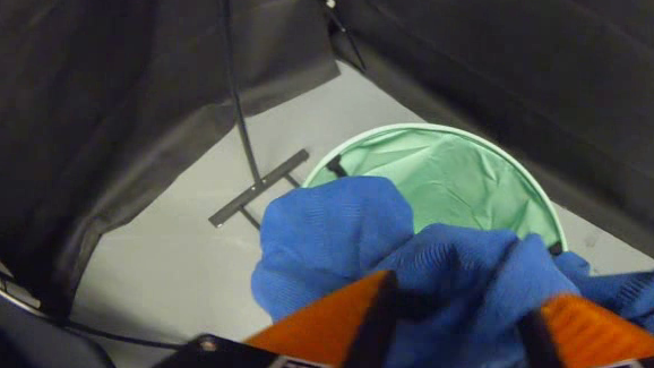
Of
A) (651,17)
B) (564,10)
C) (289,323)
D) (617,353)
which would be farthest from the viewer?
(564,10)

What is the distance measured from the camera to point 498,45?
0.634 meters

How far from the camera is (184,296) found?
0.870 meters

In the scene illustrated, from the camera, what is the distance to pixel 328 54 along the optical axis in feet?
3.109

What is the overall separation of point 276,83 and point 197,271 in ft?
1.956

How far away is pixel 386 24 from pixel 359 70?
218 millimetres

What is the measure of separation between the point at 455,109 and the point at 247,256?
27.00 inches

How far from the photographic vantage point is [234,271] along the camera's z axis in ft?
2.887

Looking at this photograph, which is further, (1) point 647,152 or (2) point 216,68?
(2) point 216,68

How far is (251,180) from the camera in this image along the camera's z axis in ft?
3.116

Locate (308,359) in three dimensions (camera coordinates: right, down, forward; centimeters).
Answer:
(-1.0, 5.6, 9.4)

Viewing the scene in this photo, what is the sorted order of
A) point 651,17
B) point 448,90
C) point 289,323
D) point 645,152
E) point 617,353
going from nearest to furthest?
point 617,353 → point 289,323 → point 651,17 → point 645,152 → point 448,90

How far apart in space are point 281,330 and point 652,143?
2.785 ft

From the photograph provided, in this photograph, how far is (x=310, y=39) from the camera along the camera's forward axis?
2.917 feet

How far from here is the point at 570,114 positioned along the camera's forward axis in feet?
2.122

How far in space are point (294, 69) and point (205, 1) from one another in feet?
1.101

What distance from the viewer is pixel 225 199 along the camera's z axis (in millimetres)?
941

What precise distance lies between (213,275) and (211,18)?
680mm

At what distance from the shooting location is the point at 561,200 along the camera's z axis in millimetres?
839

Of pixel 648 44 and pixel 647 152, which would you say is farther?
pixel 647 152

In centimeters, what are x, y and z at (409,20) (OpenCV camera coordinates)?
(16.8, -42.1, 73.5)

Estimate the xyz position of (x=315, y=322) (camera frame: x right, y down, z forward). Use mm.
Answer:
(-8, 53, 118)

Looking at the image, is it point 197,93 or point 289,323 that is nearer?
point 289,323
